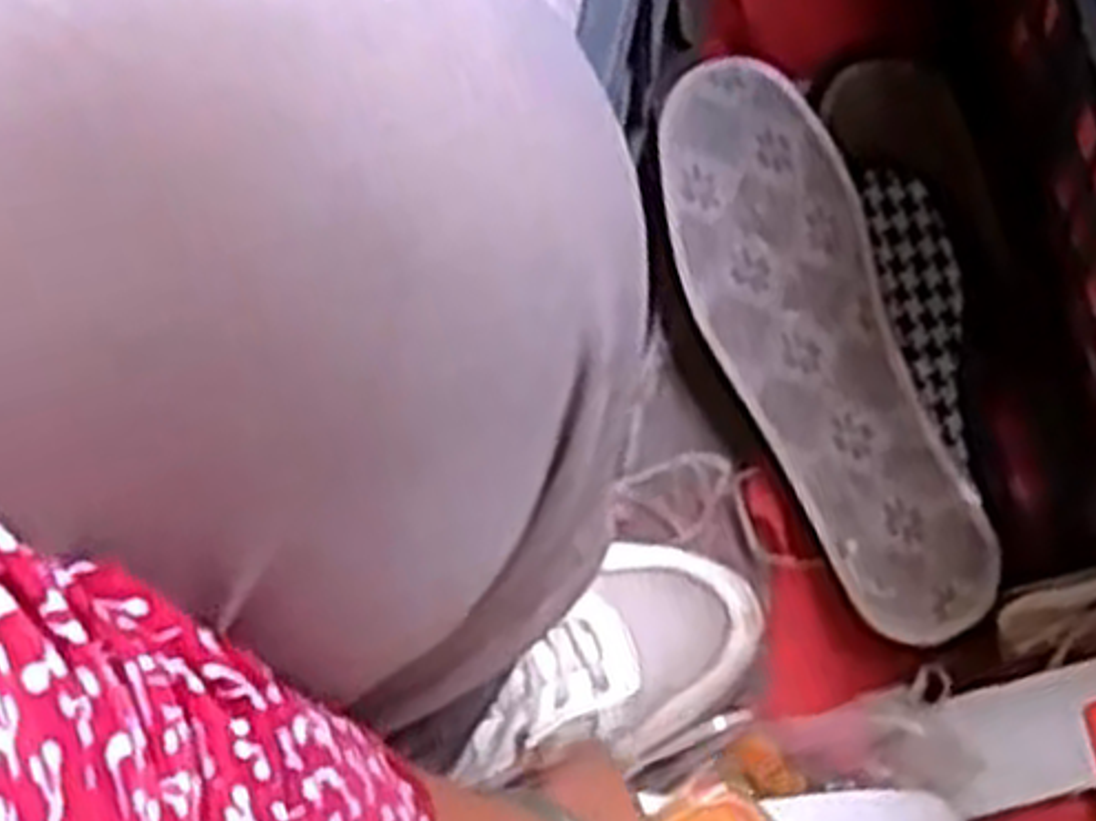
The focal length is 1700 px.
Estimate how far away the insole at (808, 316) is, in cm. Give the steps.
Endpoints: (699, 66), (935, 647)
Actual size: about 26.5 cm
Size in pixels = sqrt((935 - 699)^2 + (647 - 66)^2) = 627 px
Distance from the camera = focal length * actual size / size in pixels = 1700 * 26.5 / 627 = 71.9 cm
